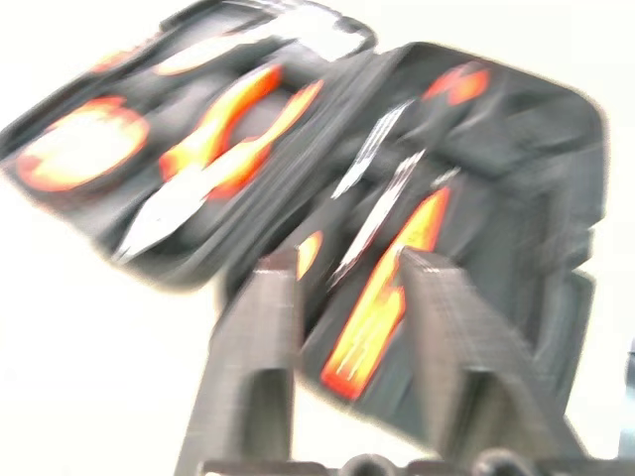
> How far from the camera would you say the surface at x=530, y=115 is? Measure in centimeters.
24.8 cm
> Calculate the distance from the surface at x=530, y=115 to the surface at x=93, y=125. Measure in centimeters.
26.0 cm
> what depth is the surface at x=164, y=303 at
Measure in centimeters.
18.4 cm
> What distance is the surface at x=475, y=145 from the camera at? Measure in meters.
0.222 m
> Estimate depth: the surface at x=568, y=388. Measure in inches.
5.9 in
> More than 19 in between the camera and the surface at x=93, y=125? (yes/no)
no
